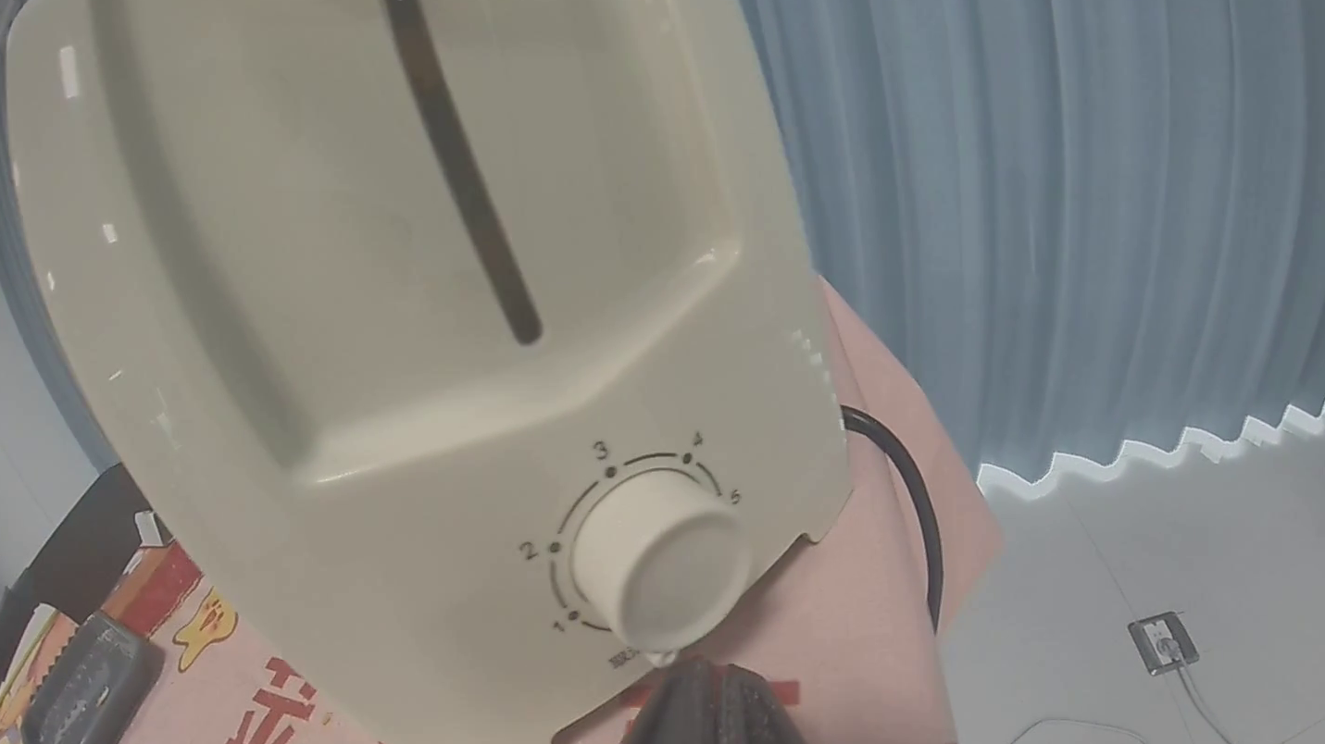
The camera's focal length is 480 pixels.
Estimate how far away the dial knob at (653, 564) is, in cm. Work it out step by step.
Real size ≈ 2.7 cm
Edge pixels: (601, 621), (719, 496)
Apparent size = √((719 − 601)² + (621 − 496)²) = 172 px
Depth = focal length × real size ÷ apparent size = 480 × 2.7 ÷ 172 = 7.5 cm
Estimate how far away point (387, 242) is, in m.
0.052
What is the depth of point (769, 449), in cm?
9.9
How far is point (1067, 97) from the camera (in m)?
0.594
